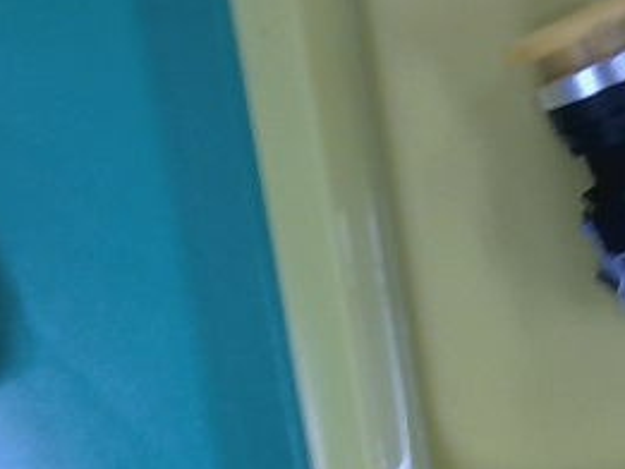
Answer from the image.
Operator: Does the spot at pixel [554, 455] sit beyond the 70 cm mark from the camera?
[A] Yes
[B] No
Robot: B
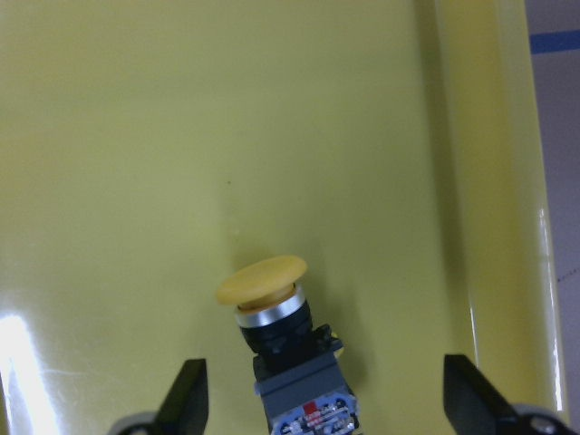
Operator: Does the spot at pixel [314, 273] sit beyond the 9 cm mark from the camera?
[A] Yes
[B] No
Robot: A
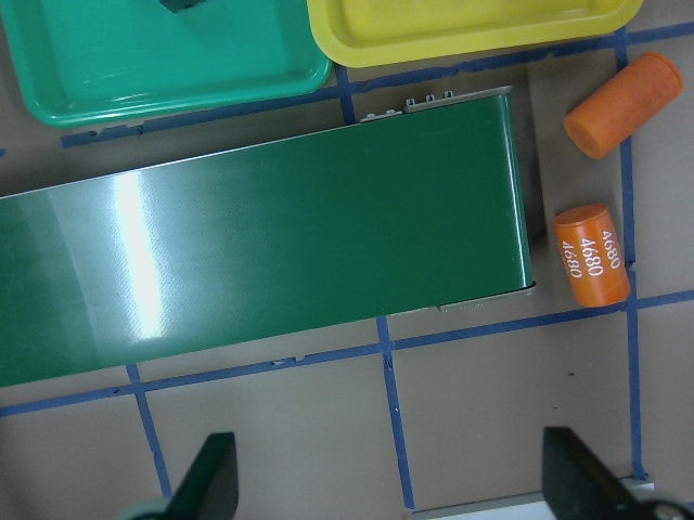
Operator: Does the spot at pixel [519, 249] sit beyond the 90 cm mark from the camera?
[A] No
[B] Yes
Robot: A
